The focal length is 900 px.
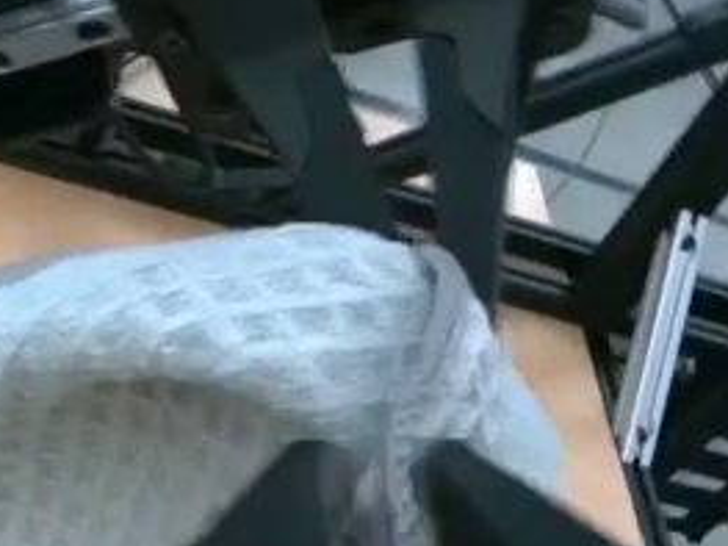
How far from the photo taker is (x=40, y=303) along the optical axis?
10.8 cm

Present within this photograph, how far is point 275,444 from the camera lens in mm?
109

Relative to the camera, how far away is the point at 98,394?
0.110m

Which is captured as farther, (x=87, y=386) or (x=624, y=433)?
(x=624, y=433)

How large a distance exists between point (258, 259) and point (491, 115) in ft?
0.139

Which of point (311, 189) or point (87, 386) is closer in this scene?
point (87, 386)

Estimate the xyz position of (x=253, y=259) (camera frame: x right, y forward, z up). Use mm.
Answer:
(-15, 116, 2)

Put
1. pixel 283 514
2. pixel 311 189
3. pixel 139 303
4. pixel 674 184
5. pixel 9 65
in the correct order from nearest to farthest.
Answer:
pixel 283 514 → pixel 139 303 → pixel 311 189 → pixel 9 65 → pixel 674 184

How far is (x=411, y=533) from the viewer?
0.103 meters

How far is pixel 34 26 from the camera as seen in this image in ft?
0.545

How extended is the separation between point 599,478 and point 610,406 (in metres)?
0.063

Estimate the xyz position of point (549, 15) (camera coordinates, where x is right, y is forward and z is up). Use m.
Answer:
(0.031, 0.158, 0.044)

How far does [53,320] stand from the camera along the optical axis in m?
0.107

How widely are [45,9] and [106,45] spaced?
21 millimetres

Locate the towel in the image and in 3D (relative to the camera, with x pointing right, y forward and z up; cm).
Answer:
[128,447], at (-3.1, 11.3, -2.3)

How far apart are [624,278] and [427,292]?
481mm

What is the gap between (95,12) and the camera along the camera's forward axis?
0.544 ft

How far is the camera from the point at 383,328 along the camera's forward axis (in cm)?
11.4
